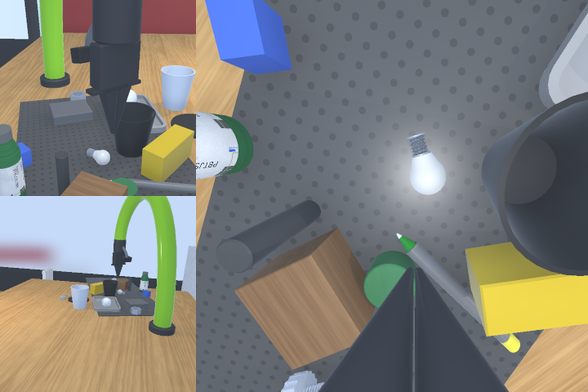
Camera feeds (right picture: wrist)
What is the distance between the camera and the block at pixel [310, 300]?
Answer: 15.7 centimeters
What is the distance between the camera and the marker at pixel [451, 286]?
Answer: 18.2 centimeters
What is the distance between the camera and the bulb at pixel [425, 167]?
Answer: 15.3 centimeters
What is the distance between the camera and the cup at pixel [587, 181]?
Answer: 13.3 centimeters
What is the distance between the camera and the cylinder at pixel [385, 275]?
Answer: 17.5 centimeters
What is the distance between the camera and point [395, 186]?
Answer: 18.3 centimeters
